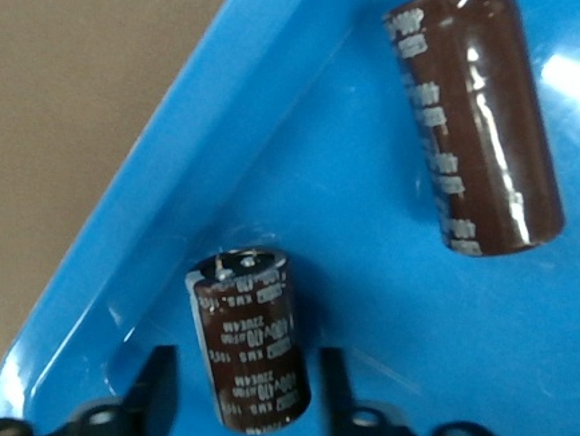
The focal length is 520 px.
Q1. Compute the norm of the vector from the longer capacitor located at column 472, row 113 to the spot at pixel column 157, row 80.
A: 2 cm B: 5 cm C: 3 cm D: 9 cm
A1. D

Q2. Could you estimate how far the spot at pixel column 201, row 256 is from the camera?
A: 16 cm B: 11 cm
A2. A

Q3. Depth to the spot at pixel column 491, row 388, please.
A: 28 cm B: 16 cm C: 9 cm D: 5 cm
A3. B

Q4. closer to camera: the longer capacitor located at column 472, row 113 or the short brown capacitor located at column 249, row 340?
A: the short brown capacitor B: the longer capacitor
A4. B

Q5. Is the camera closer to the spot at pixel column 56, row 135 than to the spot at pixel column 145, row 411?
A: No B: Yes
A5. A

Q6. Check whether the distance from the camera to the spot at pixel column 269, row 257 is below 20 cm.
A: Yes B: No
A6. A

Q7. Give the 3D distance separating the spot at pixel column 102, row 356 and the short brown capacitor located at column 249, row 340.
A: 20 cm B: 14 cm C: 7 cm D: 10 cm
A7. C

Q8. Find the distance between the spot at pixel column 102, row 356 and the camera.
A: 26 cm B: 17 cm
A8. B

